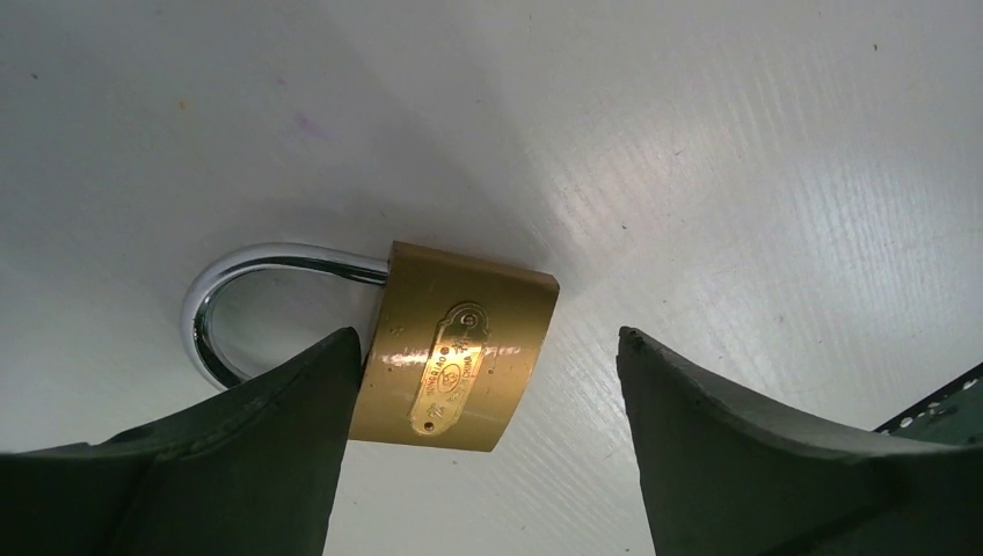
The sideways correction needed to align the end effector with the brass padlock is 7 mm left.
